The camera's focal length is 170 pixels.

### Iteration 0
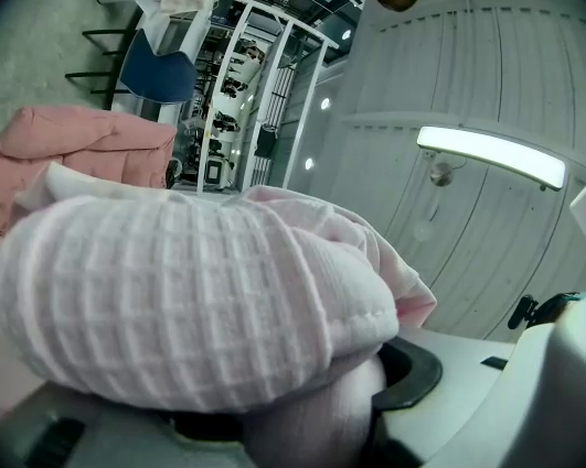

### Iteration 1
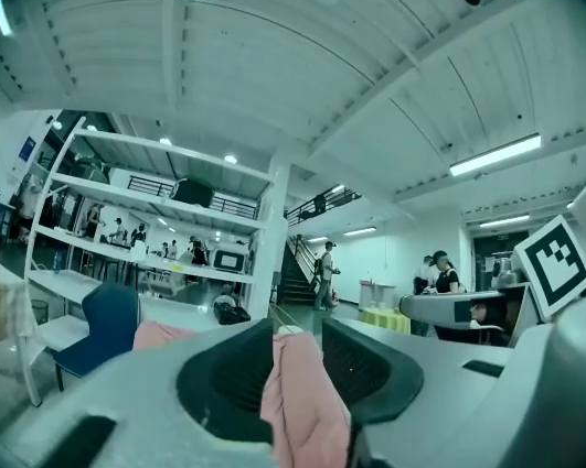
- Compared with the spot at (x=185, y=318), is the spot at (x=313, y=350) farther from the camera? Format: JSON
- {"answer": false}
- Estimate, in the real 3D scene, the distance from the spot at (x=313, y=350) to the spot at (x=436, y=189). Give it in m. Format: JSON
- {"answer_m": 3.26}
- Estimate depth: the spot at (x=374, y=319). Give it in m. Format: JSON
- {"answer_m": 1.70}
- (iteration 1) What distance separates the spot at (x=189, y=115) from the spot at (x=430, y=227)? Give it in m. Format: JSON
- {"answer_m": 4.98}
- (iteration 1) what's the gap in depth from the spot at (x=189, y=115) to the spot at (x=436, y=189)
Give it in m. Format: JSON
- {"answer_m": 0.67}
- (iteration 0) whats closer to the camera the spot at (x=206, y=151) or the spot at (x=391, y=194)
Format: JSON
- {"answer": "spot at (x=206, y=151)"}
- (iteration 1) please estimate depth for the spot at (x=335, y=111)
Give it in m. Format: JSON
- {"answer_m": 1.63}
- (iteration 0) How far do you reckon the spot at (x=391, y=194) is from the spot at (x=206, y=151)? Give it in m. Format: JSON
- {"answer_m": 1.94}
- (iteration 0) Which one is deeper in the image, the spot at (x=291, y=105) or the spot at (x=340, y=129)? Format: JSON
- {"answer": "spot at (x=340, y=129)"}
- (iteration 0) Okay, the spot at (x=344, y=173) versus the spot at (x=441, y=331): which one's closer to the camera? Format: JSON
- {"answer": "spot at (x=441, y=331)"}
